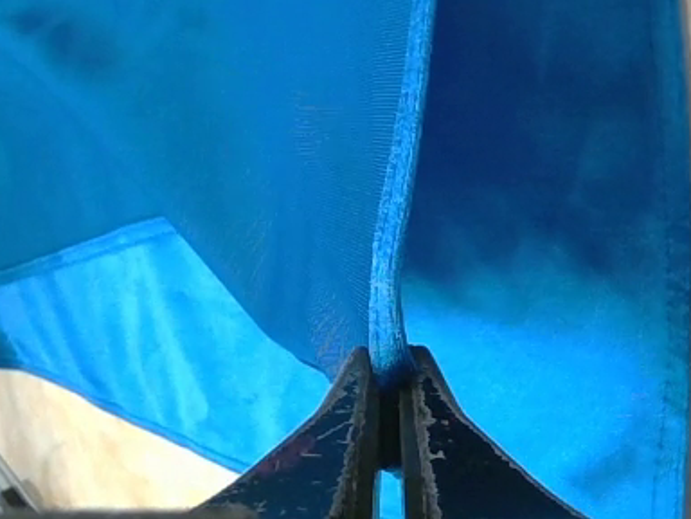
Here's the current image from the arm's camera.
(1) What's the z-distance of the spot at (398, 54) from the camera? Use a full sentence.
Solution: The camera sees the spot at (398, 54) at a depth of 18.1cm.
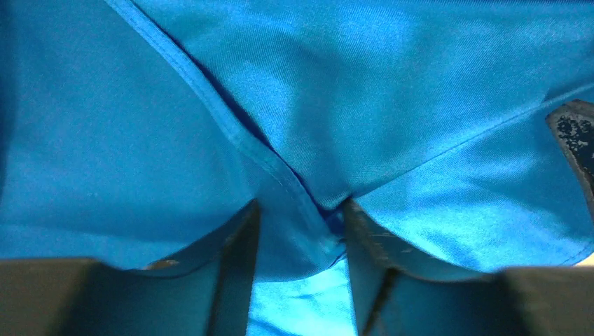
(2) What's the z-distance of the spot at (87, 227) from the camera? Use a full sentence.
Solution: The camera sees the spot at (87, 227) at a depth of 16.6cm.
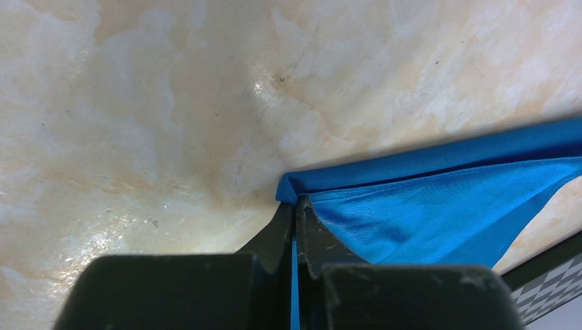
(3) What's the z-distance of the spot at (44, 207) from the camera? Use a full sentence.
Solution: The camera sees the spot at (44, 207) at a depth of 10.9cm.
